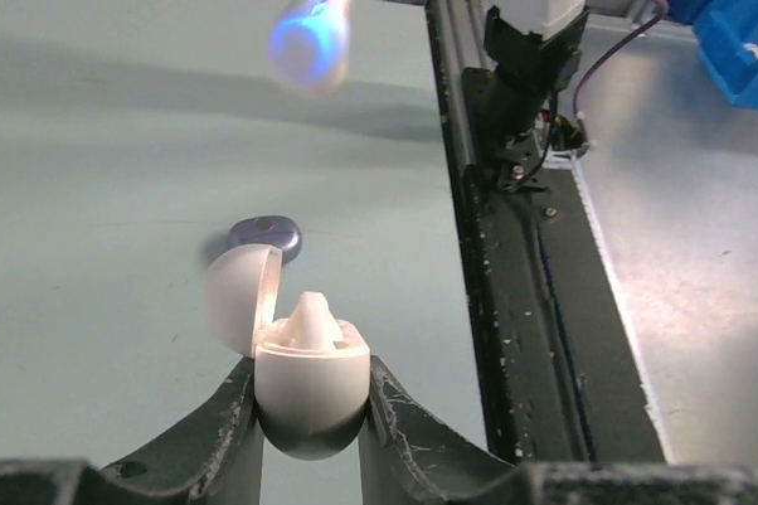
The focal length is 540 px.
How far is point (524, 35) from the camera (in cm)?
48.7
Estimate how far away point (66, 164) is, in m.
0.51
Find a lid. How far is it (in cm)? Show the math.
Position in the image: (246, 270)
Opposite edges: (206, 292), (275, 304)
Size in the image = √((275 - 206)² + (304 - 292)²) = 70 px
Real size ≈ 1.7 cm
Depth = focal length · real size / size in the image = 540 · 1.7 / 70 = 13.1 cm
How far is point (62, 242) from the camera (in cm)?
46.1
